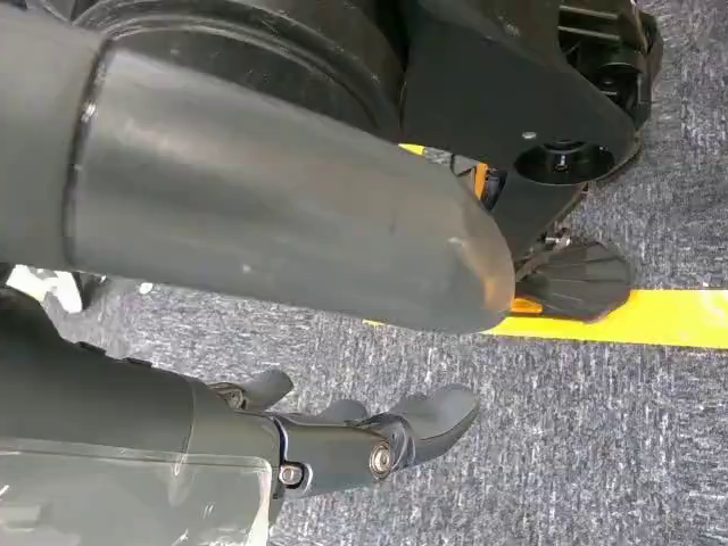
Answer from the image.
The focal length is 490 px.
**Which has the larger depth value, pixel [511, 59] or pixel [580, 503]?**
It's pixel [580, 503].

**Compute the norm of the vector from pixel [580, 503] to pixel [576, 158].**
It's about 41.5 cm.

**From where the camera sits, does pixel [576, 158] lie nearer than pixel [603, 507]? Yes or no?**
yes

**From where this photo was taken, how far away is pixel [557, 422]?**
That's 57.6 cm.

